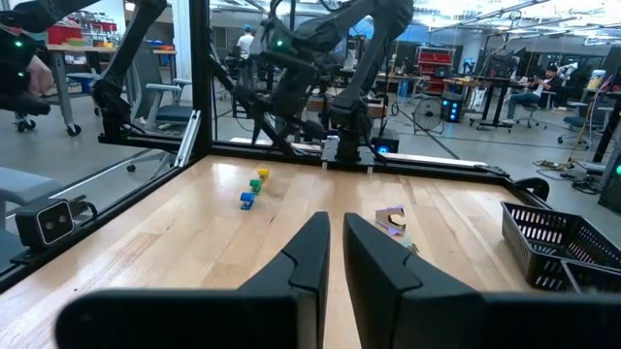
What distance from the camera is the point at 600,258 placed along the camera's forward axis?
0.41 meters

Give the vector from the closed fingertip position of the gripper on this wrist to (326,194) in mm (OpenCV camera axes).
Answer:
(24, 20, 500)

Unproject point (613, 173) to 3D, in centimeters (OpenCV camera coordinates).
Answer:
(285.3, -1.1, 291.5)

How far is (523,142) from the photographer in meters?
4.26

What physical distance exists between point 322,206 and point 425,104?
169.66 inches

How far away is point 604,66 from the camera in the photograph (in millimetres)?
3383

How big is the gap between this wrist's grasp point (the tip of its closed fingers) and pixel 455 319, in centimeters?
6.8

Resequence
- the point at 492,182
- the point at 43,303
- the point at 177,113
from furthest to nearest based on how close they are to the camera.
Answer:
the point at 177,113
the point at 492,182
the point at 43,303

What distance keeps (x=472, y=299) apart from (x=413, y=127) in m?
4.32

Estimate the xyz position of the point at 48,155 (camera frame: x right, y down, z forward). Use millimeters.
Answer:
(-2257, -162, 2701)

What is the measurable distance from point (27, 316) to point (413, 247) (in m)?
0.44

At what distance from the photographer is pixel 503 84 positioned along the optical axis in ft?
14.14

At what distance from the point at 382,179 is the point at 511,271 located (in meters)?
0.34

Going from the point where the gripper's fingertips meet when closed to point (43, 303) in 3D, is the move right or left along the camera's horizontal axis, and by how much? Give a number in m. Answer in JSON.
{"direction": "left", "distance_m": 0.268}

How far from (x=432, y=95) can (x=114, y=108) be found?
4.41 metres

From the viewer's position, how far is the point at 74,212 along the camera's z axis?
409 millimetres

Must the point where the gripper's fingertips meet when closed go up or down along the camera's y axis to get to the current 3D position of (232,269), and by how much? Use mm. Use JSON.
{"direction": "down", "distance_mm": 95}

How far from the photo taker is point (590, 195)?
3.10m

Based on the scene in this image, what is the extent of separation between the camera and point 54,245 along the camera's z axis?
1.227 feet

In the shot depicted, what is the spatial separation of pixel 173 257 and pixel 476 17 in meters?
4.87

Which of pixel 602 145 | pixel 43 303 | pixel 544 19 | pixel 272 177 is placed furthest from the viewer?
pixel 544 19

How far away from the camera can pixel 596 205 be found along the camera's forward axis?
2890 mm

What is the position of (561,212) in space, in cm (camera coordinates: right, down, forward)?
(38.4, 5.9, 47.3)

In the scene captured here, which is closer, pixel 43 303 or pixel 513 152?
pixel 43 303

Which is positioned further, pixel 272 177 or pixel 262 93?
pixel 272 177

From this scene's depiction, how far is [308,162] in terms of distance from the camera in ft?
2.51

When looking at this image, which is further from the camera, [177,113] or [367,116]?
[177,113]
